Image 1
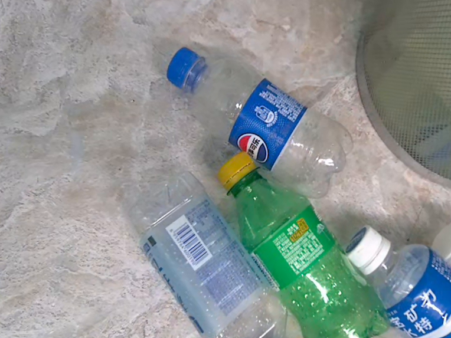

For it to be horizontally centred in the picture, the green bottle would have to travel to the left.
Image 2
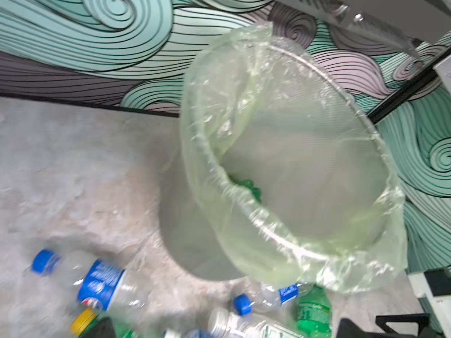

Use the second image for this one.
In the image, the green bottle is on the right.
